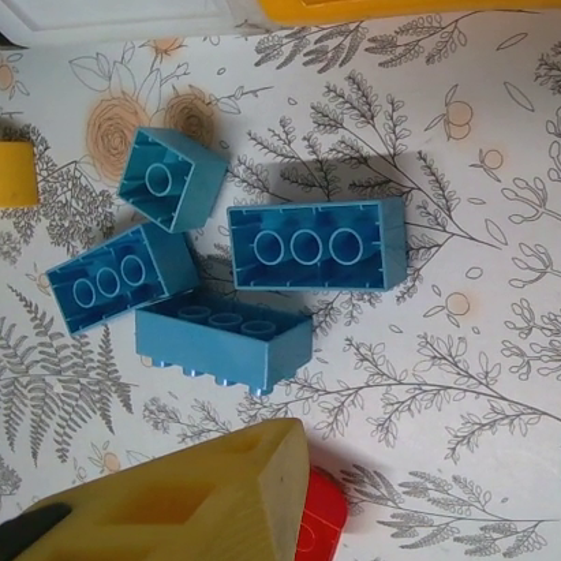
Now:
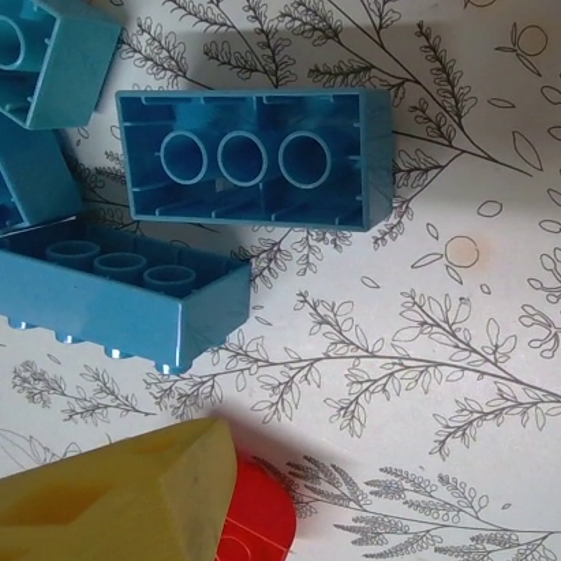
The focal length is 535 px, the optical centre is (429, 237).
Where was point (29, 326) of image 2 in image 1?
[166, 365]
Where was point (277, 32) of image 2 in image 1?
[328, 160]
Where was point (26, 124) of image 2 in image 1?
[170, 230]
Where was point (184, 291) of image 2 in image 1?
[269, 336]
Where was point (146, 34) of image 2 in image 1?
[243, 165]
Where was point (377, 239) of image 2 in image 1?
[399, 297]
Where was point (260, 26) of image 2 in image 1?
[316, 157]
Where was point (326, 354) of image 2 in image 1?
[367, 383]
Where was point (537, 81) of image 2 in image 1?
[498, 185]
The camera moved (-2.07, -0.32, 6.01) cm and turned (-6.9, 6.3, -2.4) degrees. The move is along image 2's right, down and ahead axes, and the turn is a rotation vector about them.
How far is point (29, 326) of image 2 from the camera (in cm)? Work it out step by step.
Match in image 1: (166, 365)
Lens distortion: too large to triangulate
Depth by eye ~ 14.6 cm
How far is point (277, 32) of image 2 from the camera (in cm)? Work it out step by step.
Match in image 1: (328, 160)
Lens distortion: small
Without the rotation = (328, 160) rotated by (6.9, -6.3, 2.4) degrees = (267, 84)
Shift in y = 84 - 32 = 52 px
Pixels from centre = 84 - 237 = -153 px
Depth = (focal length * move down - pixels from centre * move ahead) / shift = (535 * (-0.32) - (-153) * 6.01) / 52 = (-171.2 - (-919.53)) / 52 = 748.33 / 52 = 14.4 cm
